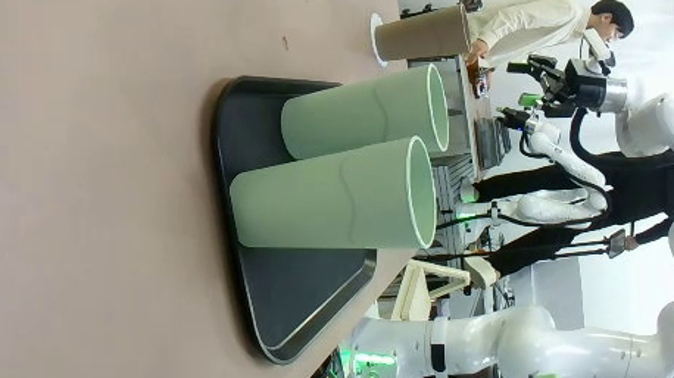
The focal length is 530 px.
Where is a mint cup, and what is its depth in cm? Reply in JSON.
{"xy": [370, 196], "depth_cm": 36.6}
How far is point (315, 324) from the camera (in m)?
0.554
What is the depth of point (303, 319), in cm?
54.3
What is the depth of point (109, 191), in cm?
29.1
